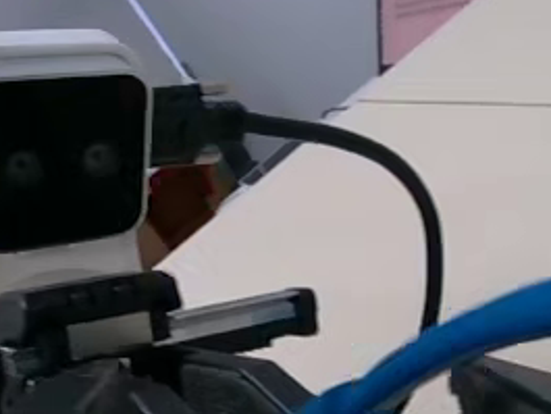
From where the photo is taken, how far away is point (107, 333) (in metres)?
0.168

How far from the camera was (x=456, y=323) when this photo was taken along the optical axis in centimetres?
8.0

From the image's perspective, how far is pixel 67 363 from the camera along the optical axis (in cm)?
15.9

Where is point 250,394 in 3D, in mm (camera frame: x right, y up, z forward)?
(-4, -35, 149)

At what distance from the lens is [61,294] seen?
17.0cm

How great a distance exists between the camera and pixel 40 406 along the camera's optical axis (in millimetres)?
77

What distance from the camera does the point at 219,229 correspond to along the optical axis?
697 millimetres

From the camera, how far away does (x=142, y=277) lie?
7.09 inches

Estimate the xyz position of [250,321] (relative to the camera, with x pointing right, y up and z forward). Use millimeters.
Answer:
(-7, -32, 222)

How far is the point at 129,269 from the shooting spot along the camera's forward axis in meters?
0.190

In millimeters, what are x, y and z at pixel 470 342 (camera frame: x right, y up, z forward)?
(18, -13, 78)

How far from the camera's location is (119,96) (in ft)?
0.583
